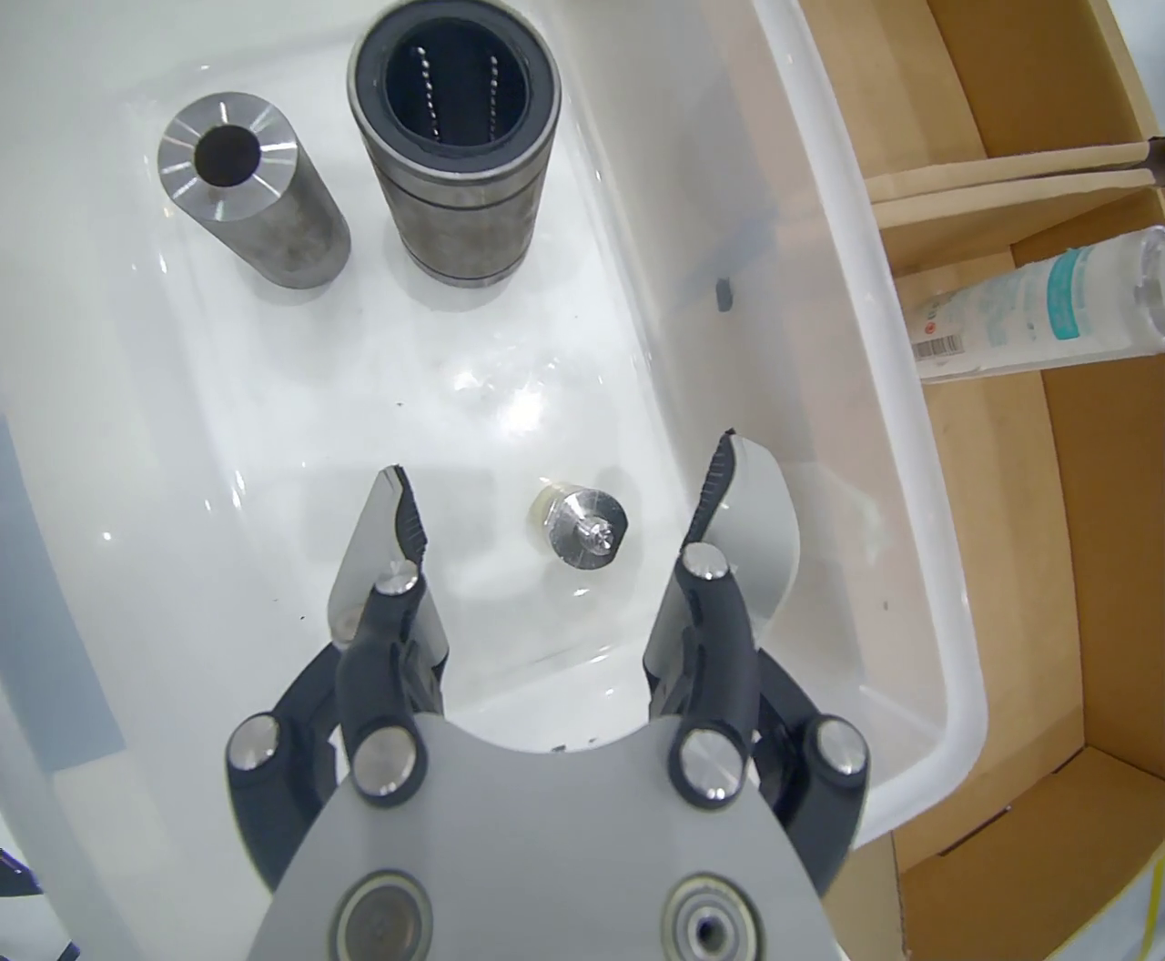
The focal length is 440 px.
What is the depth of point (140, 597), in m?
0.152
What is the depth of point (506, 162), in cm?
10.5
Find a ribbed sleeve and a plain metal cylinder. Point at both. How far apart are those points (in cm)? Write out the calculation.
Ribbed sleeve: pixel (456, 154), depth ≈ 10.3 cm
Plain metal cylinder: pixel (249, 196), depth ≈ 11.2 cm
Gap in the image plane ≈ 5.9 cm
Depth gap = 11.2 - 10.3 = 0.9 cm
Straight-line distance = sqrt(gap in the image plane^2 + depth gap^2) = sqrt(5.9^2 + 0.9^2) = 6.0 cm
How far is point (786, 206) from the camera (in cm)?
9.7
